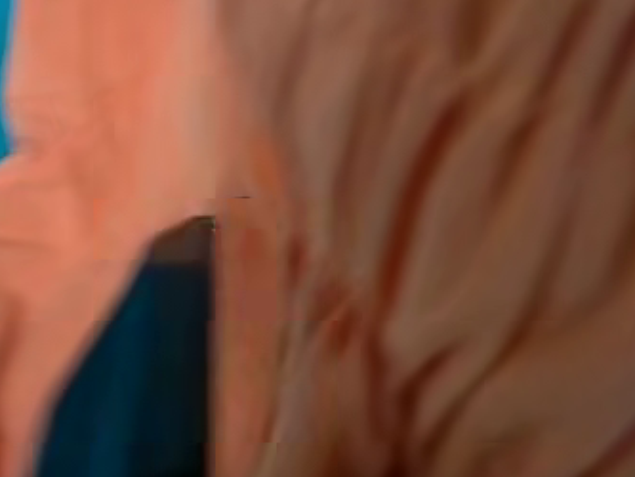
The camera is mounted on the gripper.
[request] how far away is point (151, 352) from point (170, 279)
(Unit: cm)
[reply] Estimated: 0.9 centimeters.
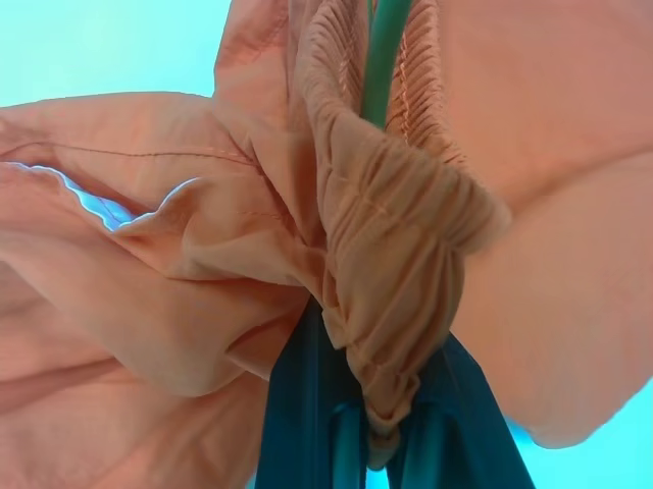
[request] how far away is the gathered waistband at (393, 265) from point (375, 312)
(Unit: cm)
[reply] Estimated: 0.8 centimeters.
